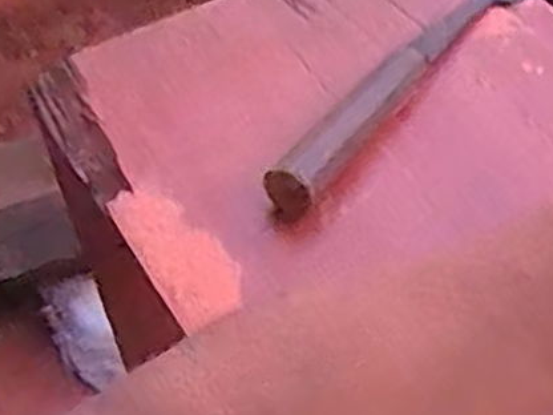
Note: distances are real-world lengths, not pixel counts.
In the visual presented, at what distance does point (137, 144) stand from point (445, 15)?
0.231 metres

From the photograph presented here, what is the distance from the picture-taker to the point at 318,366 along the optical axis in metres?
0.282

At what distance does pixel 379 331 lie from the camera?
0.921 feet

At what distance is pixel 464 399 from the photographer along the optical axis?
0.917 ft

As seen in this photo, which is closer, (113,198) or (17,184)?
(113,198)

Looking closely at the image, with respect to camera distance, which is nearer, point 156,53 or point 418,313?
point 418,313

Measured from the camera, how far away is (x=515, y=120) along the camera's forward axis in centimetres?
61.3

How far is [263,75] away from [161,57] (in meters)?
0.078

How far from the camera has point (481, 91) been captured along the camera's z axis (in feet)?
2.030

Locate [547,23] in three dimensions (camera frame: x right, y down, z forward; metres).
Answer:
(0.194, -0.132, 0.671)

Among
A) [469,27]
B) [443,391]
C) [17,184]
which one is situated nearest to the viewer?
[443,391]

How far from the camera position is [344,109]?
1.979 feet

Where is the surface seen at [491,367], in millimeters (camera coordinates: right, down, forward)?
(63, 47, 278)

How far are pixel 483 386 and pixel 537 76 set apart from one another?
0.399 metres

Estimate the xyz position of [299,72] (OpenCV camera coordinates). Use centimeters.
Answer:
(1.7, -9.5, 66.8)

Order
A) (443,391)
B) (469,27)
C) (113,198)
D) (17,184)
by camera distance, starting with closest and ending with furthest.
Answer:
(443,391)
(113,198)
(469,27)
(17,184)

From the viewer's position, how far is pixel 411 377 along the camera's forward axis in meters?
0.279

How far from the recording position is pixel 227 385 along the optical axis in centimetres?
28.6

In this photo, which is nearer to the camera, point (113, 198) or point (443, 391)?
point (443, 391)

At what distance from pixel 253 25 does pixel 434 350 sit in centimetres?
45.1

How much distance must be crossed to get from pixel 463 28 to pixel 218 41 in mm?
176

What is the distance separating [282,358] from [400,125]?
1.093ft

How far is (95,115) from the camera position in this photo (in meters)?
0.641
